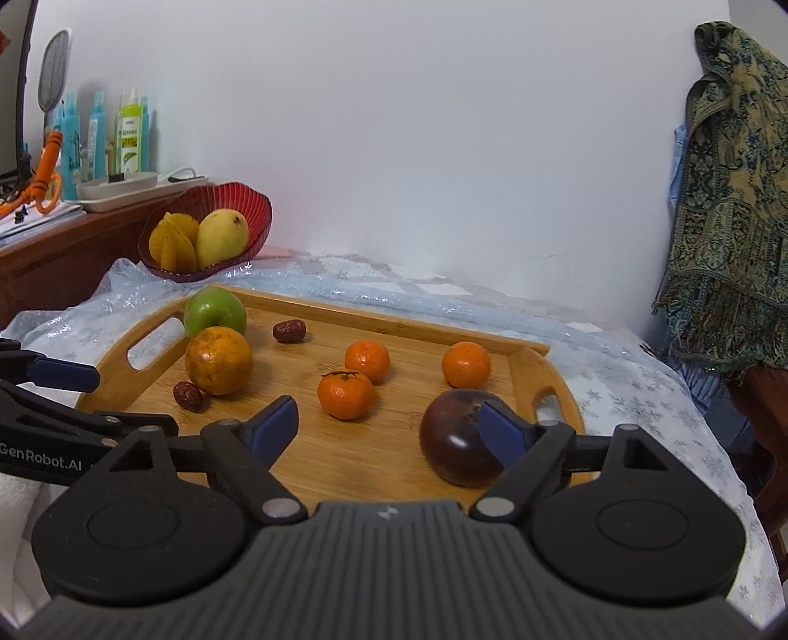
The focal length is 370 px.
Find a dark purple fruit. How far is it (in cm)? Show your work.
Position in the image: (288, 332)
Edge pixels: (273, 335), (306, 328)
Size in the image = √((306 - 273)² + (335 - 328)²) = 34 px
Real size ≈ 3.1 cm
Distance from the camera = focal length × real size / size in the image = 370 × 3.1 / 34 = 33.7 cm
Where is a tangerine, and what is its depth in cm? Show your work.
Position in the image: (466, 365)
Edge pixels: (442, 364), (490, 364)
Size in the image = 490 - 442 = 48 px
Real size ≈ 4.0 cm
Distance from the camera = focal length × real size / size in the image = 370 × 4.0 / 48 = 30.8 cm
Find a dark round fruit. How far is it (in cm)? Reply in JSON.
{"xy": [455, 452], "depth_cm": 20.0}
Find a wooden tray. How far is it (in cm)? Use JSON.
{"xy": [368, 459], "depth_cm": 22.8}
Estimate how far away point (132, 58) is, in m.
0.583
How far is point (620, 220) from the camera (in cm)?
55.2
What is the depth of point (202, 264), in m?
0.448
